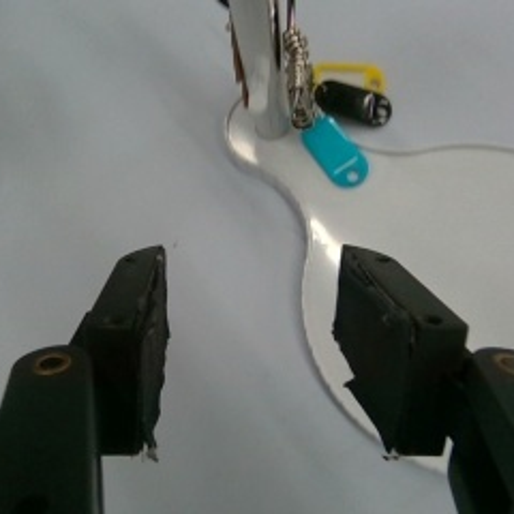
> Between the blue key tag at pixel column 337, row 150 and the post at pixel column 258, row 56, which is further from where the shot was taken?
The blue key tag
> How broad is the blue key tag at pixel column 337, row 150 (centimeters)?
Approximately 2.2 cm
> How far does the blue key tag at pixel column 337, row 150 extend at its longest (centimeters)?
Approximately 4.3 cm
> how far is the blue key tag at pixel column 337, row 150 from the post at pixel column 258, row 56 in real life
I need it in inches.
Approximately 3.2 in
